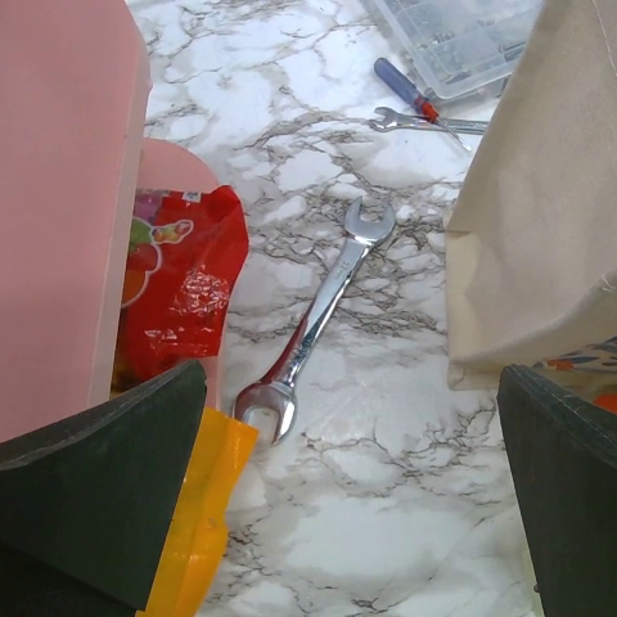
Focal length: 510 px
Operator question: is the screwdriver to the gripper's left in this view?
No
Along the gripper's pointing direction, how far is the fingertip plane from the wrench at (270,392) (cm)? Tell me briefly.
Something like 11.9 cm.
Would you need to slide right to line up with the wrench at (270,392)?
No
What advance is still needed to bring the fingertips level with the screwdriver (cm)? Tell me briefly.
Roughly 40.5 cm ahead of the tips.
